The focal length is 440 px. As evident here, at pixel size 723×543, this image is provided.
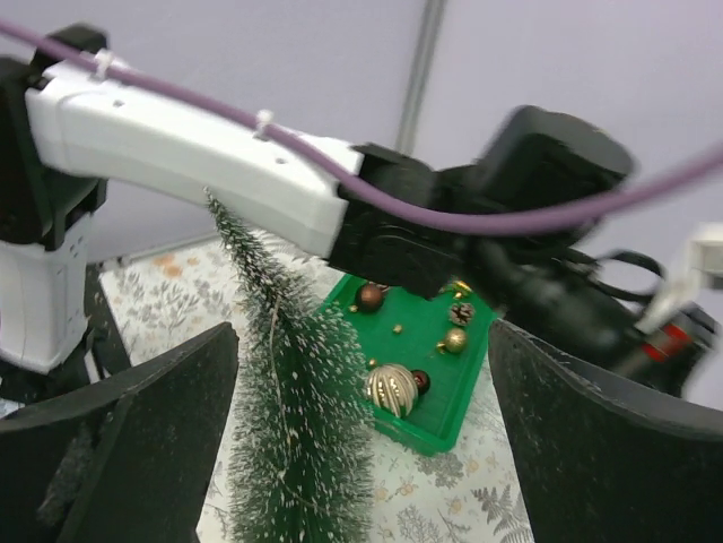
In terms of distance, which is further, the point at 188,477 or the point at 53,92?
the point at 53,92

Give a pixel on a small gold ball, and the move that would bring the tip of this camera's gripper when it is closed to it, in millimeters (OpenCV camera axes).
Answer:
(454, 339), offset (138, 78, 532)

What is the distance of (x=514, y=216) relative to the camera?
0.768 ft

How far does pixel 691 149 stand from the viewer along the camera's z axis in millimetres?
588

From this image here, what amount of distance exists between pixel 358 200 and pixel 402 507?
42.5 centimetres

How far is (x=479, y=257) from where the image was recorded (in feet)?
0.902

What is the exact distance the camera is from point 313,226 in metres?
0.262

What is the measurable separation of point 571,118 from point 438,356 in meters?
0.496

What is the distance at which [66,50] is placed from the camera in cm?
25.2

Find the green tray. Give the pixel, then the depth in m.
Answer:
[461, 398], 0.578 m

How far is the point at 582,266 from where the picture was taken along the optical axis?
0.860 ft

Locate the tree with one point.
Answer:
(292, 436)

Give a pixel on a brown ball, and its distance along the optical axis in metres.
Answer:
[369,296], 0.711 metres

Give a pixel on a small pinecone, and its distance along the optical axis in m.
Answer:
(461, 313), 0.725 m

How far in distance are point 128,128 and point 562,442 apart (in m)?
0.259

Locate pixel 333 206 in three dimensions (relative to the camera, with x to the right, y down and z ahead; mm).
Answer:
(-18, -40, 252)

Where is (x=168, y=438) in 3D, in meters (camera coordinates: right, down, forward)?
(-0.044, 0.036, 0.097)

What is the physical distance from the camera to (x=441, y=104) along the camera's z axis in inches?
36.46

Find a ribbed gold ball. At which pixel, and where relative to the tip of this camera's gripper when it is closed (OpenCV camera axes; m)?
[390, 388], offset (0.032, 0.122, 0.410)

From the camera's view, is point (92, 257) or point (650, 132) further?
point (92, 257)

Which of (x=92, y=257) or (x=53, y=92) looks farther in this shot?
(x=92, y=257)

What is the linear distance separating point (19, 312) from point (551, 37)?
0.785 metres

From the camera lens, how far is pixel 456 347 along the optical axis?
68.1 centimetres
